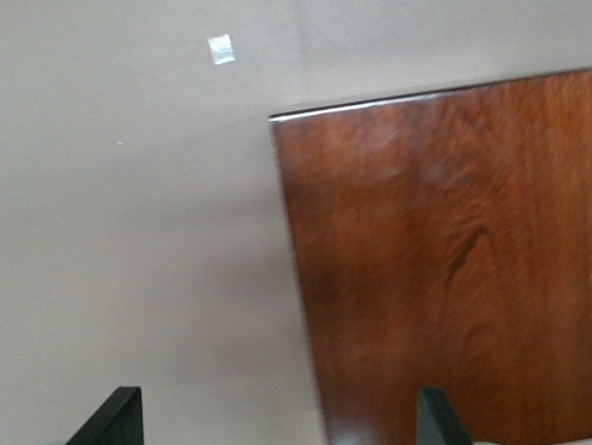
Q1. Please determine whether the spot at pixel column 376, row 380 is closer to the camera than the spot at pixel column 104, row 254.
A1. Yes

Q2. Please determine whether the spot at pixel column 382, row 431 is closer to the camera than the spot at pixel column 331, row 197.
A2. No

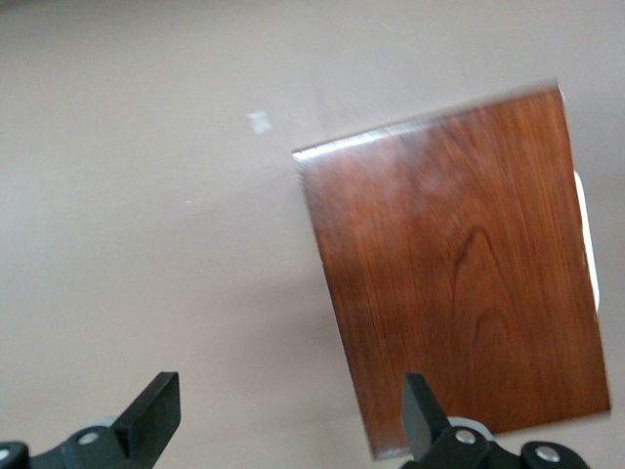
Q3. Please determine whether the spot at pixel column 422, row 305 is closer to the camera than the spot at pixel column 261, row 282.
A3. Yes

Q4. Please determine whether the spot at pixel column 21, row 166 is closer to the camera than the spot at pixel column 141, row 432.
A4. No

